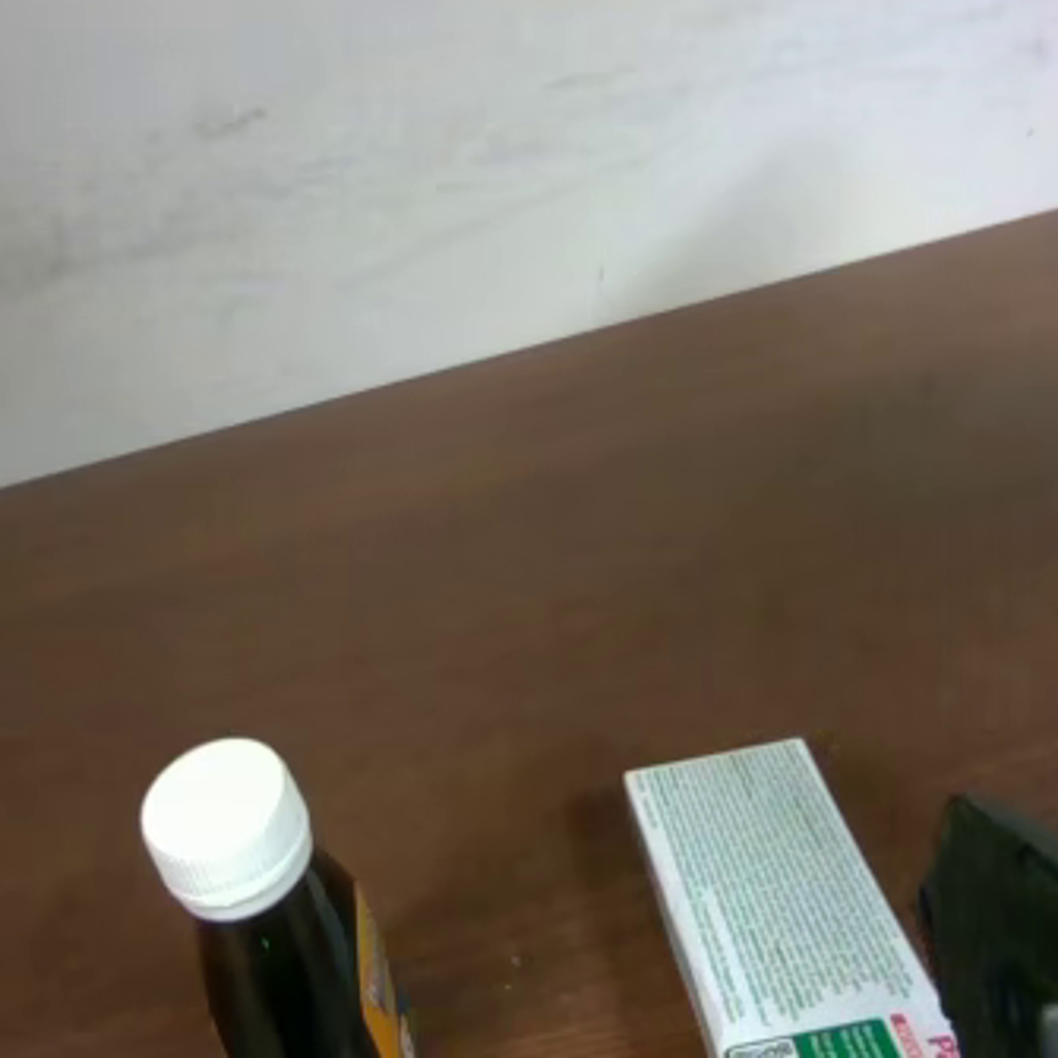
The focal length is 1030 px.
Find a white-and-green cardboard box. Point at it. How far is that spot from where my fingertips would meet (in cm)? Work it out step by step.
Where the fingertips would meet: pixel (428, 856), depth ≈ 9.5 cm
White-and-green cardboard box: pixel (810, 990), depth ≈ 22.6 cm
Forward = object depth − fingertip depth = 22.6 − 9.5 = 13.1 cm
Right of the fingertips ≈ 8.3 cm
Down from the fingertips ≈ 7.7 cm
Straight-line distance = √(forward² + right² + down²) = √(13.1² + 8.3² + 7.7²) = 17.3 cm
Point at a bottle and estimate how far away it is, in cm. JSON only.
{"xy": [298, 980], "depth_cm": 18.6}
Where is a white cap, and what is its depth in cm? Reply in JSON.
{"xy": [222, 806], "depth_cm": 17.3}
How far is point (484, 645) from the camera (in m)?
0.402
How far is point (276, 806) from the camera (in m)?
0.173
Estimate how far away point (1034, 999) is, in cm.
8.1
